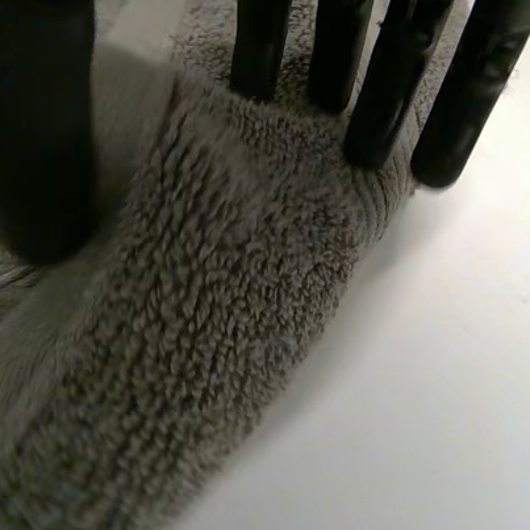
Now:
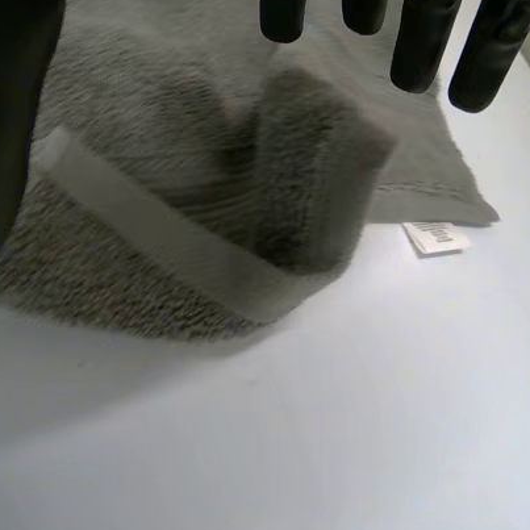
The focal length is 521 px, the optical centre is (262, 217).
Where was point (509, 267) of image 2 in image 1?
out of view
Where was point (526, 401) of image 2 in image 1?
out of view
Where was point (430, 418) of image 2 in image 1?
out of view
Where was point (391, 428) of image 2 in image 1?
out of view
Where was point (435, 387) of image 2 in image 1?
out of view
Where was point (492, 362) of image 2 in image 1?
out of view
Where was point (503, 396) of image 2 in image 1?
out of view
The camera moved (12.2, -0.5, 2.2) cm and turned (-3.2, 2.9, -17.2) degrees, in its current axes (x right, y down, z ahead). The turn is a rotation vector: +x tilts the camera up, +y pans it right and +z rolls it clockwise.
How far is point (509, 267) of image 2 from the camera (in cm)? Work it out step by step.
Same point in image 1: out of view, so can't triangulate
Depth ~ 35.7 cm
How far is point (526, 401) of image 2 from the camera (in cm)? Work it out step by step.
Same point in image 1: out of view, so can't triangulate
Depth ~ 29.0 cm
